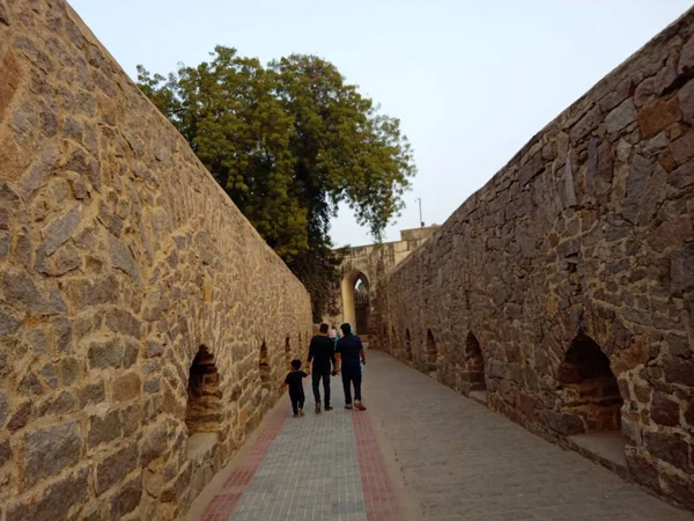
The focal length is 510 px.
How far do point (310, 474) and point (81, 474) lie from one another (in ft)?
8.21

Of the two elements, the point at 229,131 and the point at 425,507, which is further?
the point at 229,131

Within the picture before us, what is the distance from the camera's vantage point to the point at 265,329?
849 centimetres

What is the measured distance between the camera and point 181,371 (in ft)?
13.0

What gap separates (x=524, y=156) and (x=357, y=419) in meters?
4.00

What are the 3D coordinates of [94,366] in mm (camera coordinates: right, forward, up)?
(-1315, 2646, -551)

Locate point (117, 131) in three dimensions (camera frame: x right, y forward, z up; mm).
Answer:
(-1433, 3176, 805)

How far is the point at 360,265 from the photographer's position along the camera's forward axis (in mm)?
28891

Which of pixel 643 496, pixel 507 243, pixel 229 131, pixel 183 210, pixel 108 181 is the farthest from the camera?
pixel 229 131

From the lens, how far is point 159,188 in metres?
3.83

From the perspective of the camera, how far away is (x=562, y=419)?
4965mm

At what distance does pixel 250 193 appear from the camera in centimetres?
1741

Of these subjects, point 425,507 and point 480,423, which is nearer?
point 425,507

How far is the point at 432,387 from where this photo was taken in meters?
9.91

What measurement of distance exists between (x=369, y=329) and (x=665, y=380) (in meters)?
22.5

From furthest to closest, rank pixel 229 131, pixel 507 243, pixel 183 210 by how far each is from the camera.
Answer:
1. pixel 229 131
2. pixel 507 243
3. pixel 183 210

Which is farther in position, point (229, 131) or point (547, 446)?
point (229, 131)

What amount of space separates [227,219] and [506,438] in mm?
4041

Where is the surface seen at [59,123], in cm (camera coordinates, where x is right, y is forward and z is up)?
(-141, 250, 67)

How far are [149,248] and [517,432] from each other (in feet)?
14.7

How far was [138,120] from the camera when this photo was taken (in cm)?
355

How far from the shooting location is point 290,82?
18828mm

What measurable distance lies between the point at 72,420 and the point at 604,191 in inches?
158
